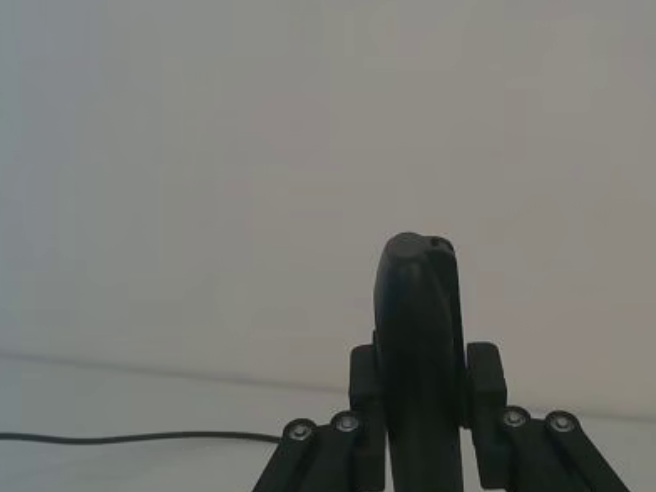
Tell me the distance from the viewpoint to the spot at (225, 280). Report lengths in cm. 55.6
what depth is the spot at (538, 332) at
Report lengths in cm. 48.1
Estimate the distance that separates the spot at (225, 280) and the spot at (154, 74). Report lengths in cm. 17.1
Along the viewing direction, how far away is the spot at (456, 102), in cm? 45.0
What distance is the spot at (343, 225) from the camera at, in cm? 50.5
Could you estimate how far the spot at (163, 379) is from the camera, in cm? 56.5
